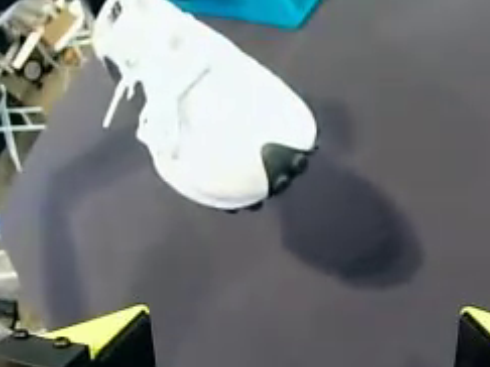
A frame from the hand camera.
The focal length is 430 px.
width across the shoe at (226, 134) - 9 cm.
